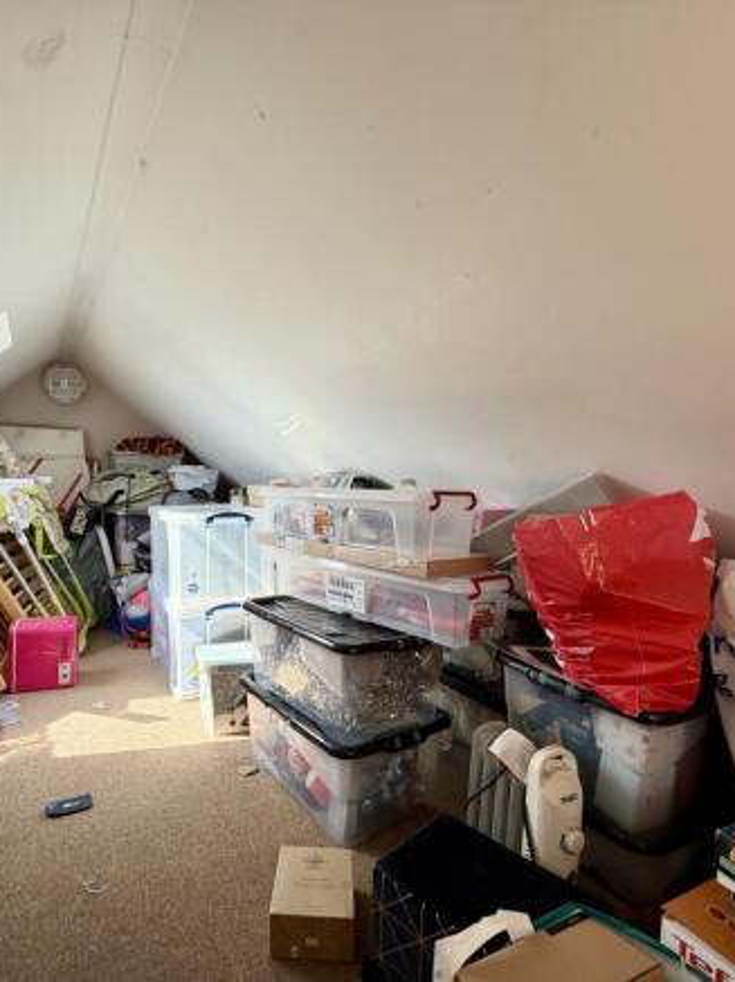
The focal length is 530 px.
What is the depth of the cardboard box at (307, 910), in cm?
118.1
